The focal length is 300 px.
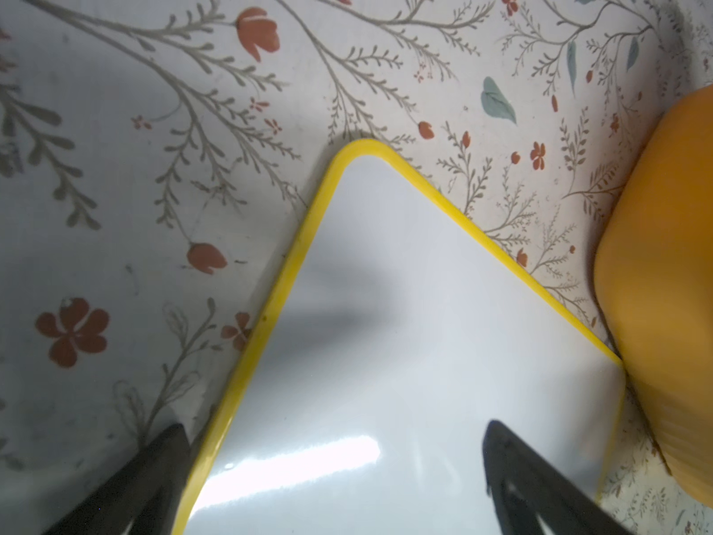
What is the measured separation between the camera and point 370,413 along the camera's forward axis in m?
0.130

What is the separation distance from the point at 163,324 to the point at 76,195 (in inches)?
1.62

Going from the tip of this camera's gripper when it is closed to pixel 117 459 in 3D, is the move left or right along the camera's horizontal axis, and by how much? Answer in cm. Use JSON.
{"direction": "left", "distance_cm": 6.4}

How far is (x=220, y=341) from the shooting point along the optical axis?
0.098 m

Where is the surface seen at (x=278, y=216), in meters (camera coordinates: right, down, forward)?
(-0.029, -0.017, 0.107)

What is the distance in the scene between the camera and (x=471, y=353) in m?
0.164

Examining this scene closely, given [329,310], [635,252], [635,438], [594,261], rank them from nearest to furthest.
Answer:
1. [329,310]
2. [635,252]
3. [594,261]
4. [635,438]

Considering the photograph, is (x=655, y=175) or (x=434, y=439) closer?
(x=434, y=439)

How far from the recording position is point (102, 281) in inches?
3.15

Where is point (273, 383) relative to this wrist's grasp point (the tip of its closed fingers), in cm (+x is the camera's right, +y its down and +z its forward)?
(-2.3, -1.1, 1.2)

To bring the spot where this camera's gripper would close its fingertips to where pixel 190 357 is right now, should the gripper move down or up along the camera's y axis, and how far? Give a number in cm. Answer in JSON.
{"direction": "up", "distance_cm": 2.3}

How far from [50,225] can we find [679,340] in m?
0.306

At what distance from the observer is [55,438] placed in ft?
0.248

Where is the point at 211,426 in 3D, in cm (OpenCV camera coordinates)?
(-4.9, 5.0, 9.7)

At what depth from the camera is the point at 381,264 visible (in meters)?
0.130

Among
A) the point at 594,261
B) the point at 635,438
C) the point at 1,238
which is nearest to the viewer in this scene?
the point at 1,238

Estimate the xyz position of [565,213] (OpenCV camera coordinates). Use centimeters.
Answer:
(13.8, -3.4, 21.2)

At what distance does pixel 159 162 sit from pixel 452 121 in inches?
5.16

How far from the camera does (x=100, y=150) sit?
0.079 m

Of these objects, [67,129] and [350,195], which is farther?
[350,195]

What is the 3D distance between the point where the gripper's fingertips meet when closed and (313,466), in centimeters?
3.2

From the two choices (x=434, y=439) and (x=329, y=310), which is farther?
(x=434, y=439)

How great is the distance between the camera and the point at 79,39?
0.075 meters

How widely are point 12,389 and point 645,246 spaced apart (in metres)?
0.305

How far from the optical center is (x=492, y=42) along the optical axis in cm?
16.5

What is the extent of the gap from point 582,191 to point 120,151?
266 millimetres

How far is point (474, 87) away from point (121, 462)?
207mm
